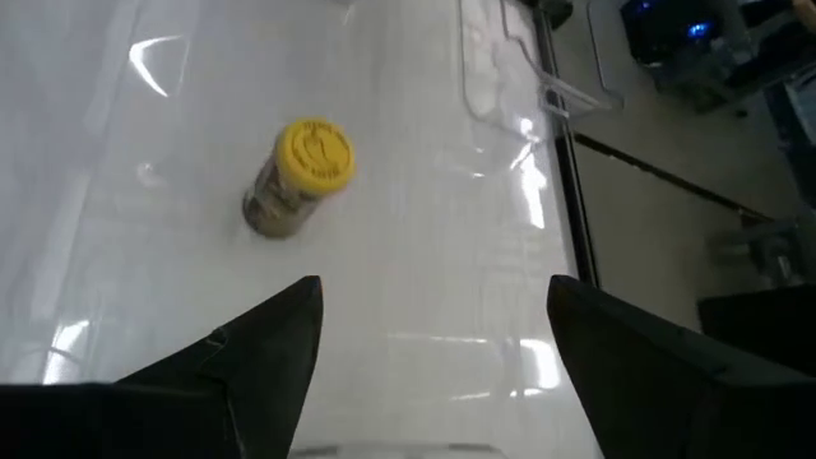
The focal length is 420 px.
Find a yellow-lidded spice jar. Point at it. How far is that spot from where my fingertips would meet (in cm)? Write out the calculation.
Where the fingertips would meet: at (445, 299), depth: about 10.9 cm
Yellow-lidded spice jar: at (307, 172), depth: about 24.1 cm
Ahead = object depth - fingertip depth = 24.1 - 10.9 = 13.2 cm
Right of the fingertips: about -6.7 cm
Down from the fingertips: about -5.1 cm
Distance = sqrt(ahead^2 + right^2 + down^2) = sqrt(13.2^2 + (-6.7)^2 + (-5.1)^2) = 15.7 cm
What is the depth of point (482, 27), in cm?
57.3
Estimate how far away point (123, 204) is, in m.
0.28
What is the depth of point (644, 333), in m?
0.07
